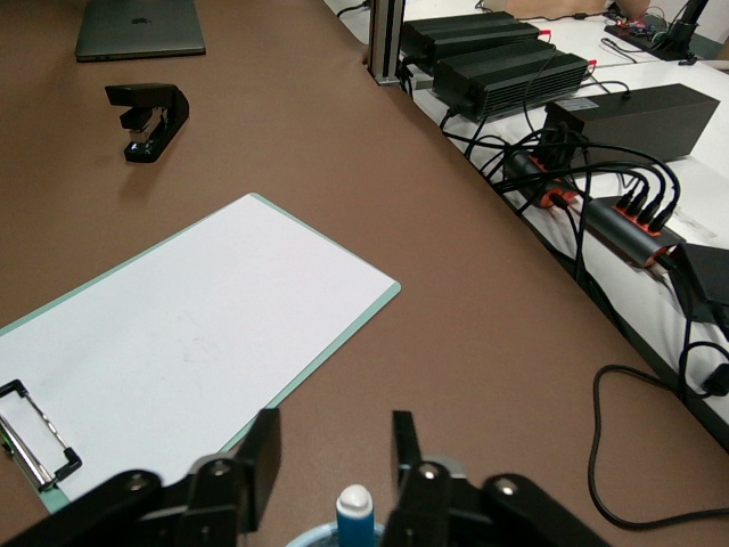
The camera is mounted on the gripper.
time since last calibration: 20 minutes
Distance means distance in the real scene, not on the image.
Measure pixel (245, 307) to pixel (227, 463), straight line.
Answer:
29.0 centimetres
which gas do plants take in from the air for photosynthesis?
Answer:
carbon dioxide
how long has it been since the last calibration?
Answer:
20 minutes
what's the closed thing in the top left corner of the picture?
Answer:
a grey laptop
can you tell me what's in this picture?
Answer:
a brown table with a clipboard holding blank white paper, a black stapler and a closed laptop, with black boxes and tangled cables on a white surface to the right and a gripper at the bottom.
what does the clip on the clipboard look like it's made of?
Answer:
it looks like shiny metal with black ends.
